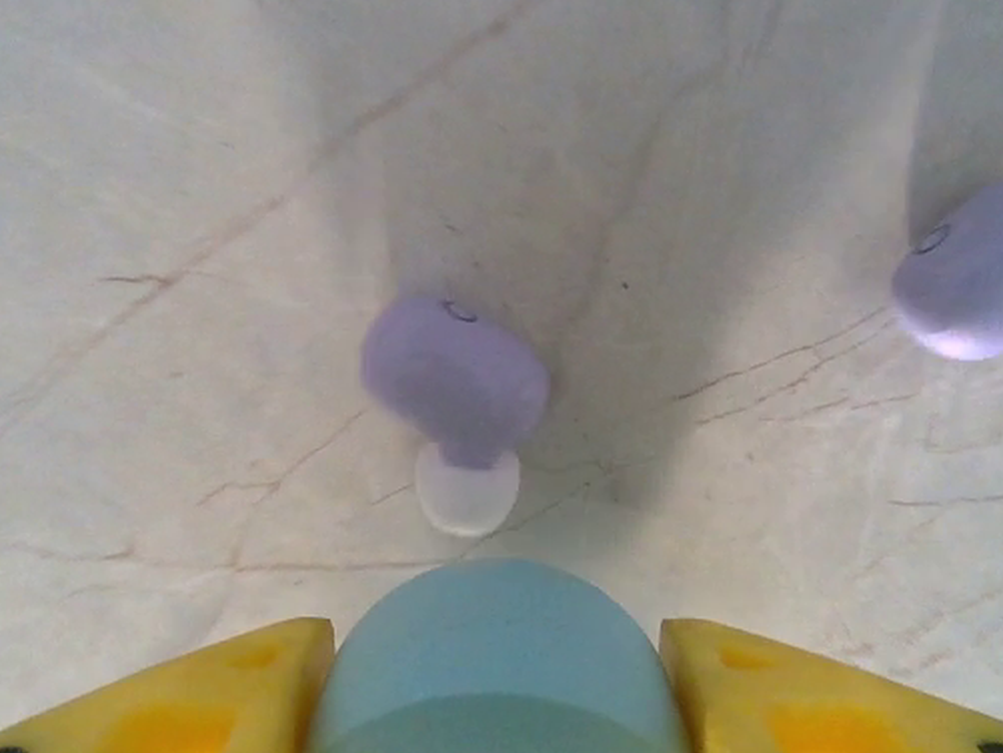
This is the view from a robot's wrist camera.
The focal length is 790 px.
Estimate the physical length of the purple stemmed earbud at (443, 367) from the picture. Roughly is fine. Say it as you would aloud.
Three centimetres

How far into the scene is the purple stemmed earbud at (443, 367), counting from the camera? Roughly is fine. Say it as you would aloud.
Nine centimetres

